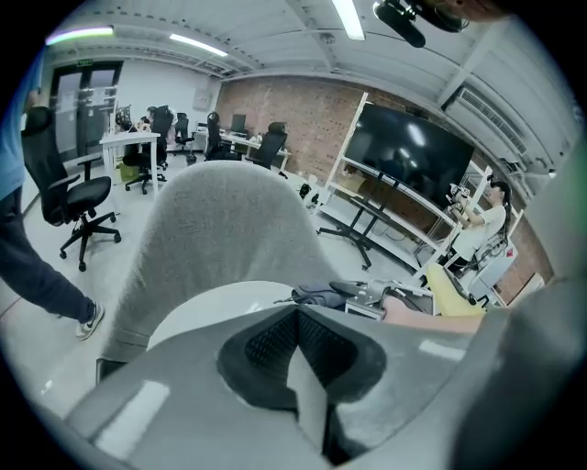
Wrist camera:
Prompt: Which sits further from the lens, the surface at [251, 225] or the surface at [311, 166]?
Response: surface at [311, 166]

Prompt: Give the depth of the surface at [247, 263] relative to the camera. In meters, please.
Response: 0.30

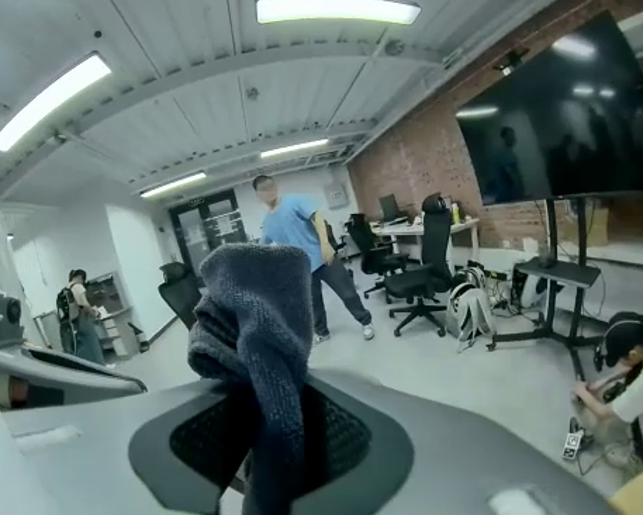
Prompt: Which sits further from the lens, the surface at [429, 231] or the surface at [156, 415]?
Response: surface at [429, 231]

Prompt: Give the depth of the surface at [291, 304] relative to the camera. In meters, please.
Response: 0.09

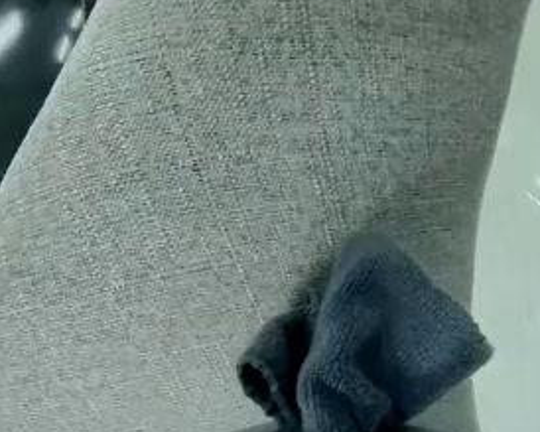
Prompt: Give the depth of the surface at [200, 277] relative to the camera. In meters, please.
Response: 0.08

